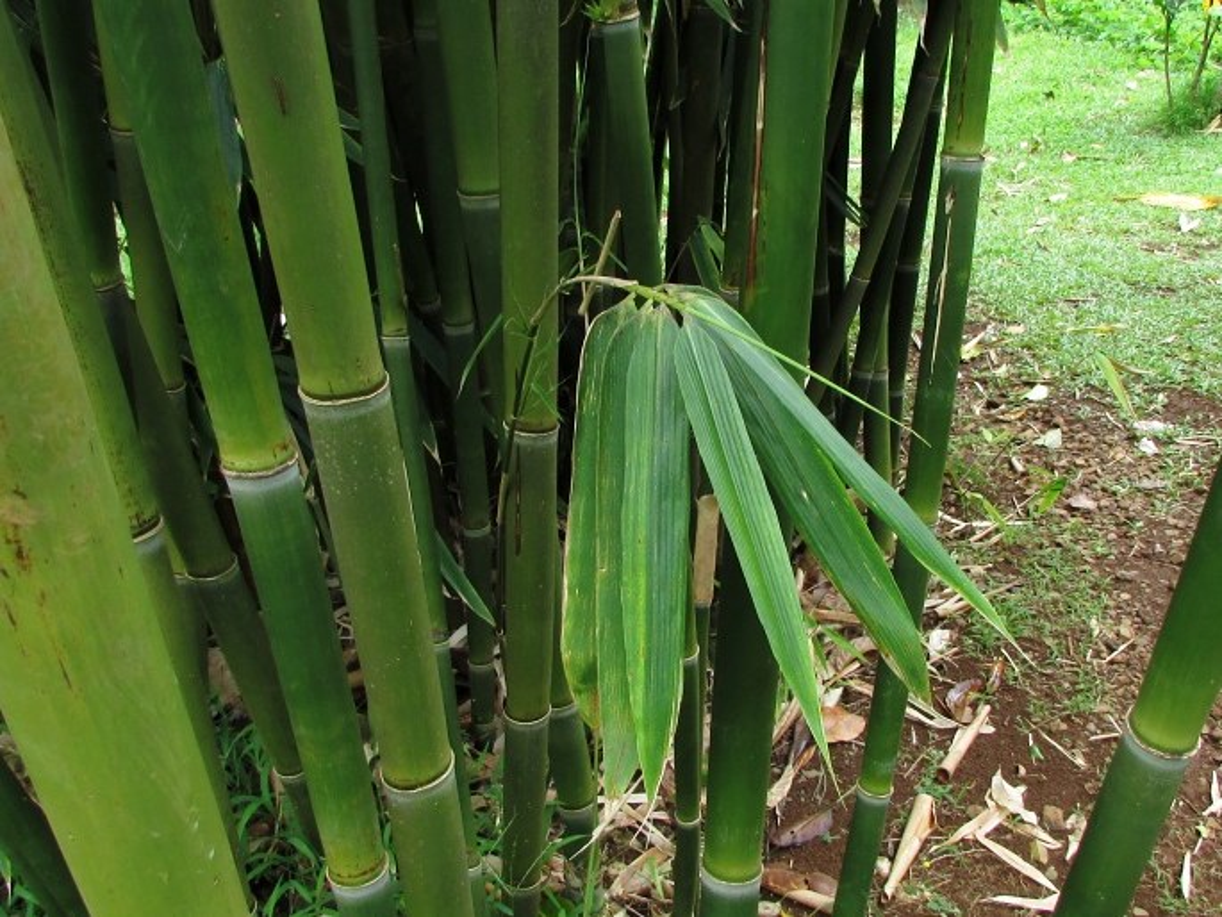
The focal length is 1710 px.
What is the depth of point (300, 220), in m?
1.024
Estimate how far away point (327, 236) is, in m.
1.031
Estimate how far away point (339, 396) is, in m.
1.083
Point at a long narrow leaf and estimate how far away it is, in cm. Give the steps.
Location: (602, 545)
Edge pixels: (605, 313), (609, 794)
Span in the image = √((609 − 605)² + (794 − 313)²) = 481 px
Physical span ≈ 33.1 cm
Distance from the camera = focal length × physical span ÷ span in the image = 1710 × 33.1 ÷ 481 = 117.7 cm
